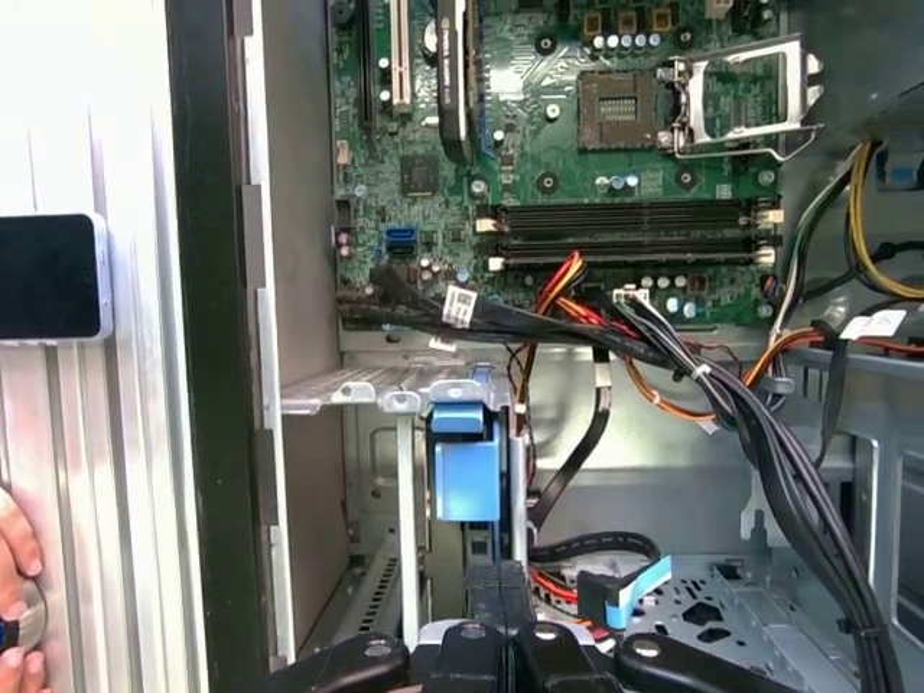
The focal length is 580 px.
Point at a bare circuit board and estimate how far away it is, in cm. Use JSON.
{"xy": [498, 123], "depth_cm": 31.6}
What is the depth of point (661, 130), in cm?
31.0
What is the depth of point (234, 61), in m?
0.170
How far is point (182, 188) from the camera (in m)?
0.170
